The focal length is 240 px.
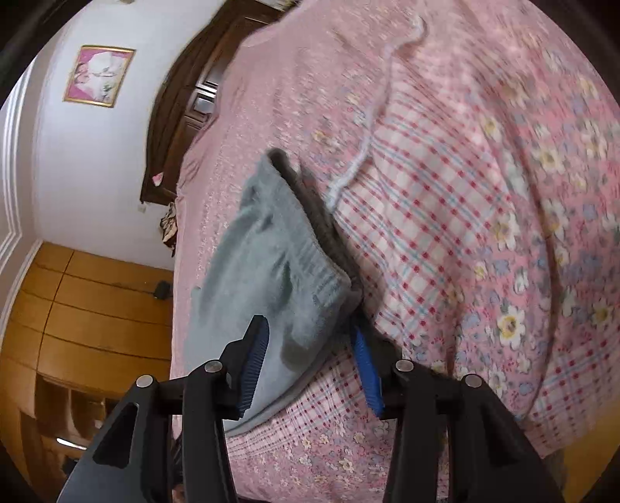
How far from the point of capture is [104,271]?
2.184 meters

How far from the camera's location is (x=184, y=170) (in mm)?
1664

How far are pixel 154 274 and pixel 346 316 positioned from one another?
3.248 m

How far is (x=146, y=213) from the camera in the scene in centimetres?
226.1

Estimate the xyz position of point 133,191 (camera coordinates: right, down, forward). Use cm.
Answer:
(-195.0, -77.9, 203.4)

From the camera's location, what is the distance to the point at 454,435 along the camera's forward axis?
5.0 centimetres

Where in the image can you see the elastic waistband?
(310,263)

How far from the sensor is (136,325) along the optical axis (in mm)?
2071

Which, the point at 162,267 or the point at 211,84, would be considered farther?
the point at 162,267

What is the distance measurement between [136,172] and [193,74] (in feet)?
3.850

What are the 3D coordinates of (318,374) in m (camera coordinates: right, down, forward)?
(0.006, 0.069, 0.133)

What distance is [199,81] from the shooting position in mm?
1529

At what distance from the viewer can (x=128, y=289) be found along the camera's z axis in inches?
89.09

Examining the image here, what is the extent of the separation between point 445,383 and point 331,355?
0.072 metres

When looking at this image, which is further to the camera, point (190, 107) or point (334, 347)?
point (190, 107)

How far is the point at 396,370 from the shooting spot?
0.074 m

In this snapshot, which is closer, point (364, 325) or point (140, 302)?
point (364, 325)

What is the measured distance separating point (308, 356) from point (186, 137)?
7.926 feet
